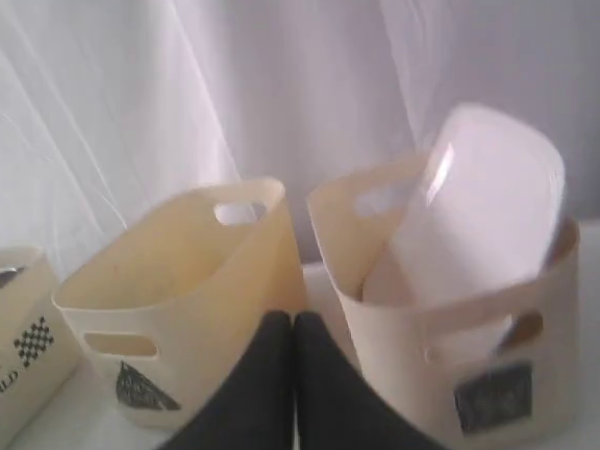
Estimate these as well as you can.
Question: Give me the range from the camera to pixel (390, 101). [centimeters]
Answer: 64.4 centimeters

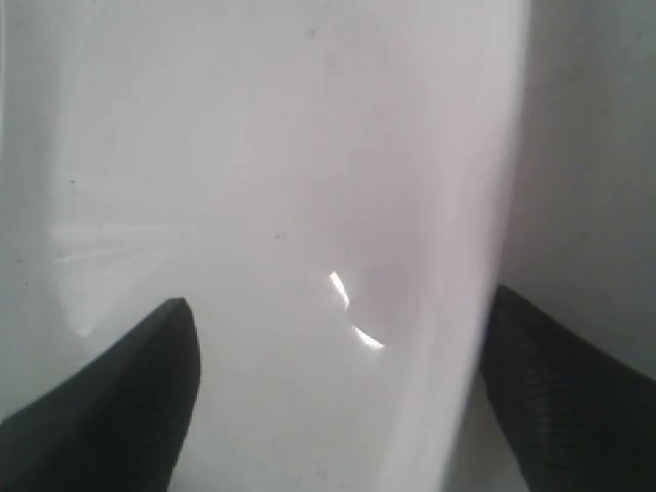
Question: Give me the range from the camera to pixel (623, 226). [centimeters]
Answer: 10.8 centimeters

